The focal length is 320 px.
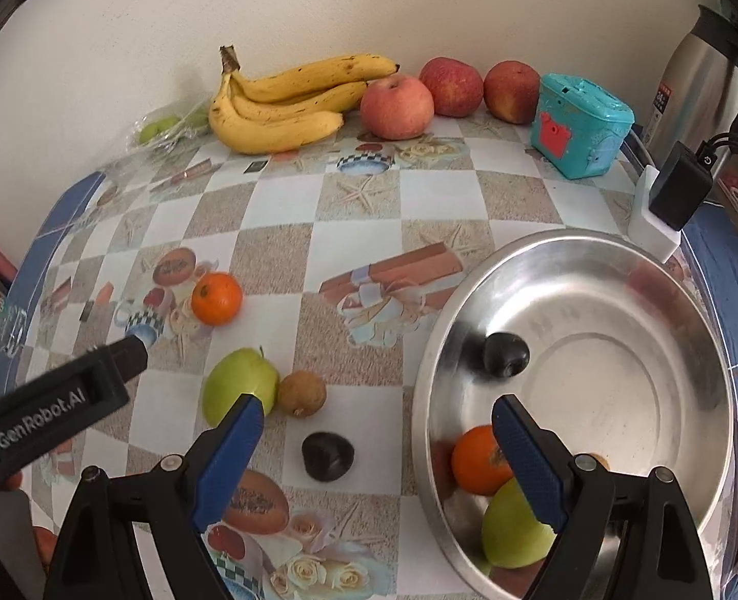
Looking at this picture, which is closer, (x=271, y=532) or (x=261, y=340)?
(x=271, y=532)

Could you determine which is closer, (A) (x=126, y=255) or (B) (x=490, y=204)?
(B) (x=490, y=204)

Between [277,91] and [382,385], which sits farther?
[277,91]

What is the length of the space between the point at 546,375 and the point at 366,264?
0.135 metres

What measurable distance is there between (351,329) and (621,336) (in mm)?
184

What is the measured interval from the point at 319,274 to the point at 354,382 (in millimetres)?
77

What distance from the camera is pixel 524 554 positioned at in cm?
8.2

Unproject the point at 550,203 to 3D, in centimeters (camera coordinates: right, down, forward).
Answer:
(15.0, -8.2, 22.3)

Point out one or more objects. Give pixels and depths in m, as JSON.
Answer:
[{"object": "green apple", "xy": [513, 535], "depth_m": 0.085}]

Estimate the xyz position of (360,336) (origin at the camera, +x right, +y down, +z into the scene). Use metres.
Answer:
(-0.005, 0.022, 0.186)

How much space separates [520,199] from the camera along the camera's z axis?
227 mm

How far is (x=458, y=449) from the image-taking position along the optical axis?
12.9 centimetres

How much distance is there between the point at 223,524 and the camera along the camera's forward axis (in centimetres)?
13.6

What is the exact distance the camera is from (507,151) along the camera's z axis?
0.857 feet

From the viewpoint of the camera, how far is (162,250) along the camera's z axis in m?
0.249

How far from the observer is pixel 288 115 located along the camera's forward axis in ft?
0.947

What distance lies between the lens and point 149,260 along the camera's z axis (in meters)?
0.247

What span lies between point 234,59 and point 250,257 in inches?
10.31
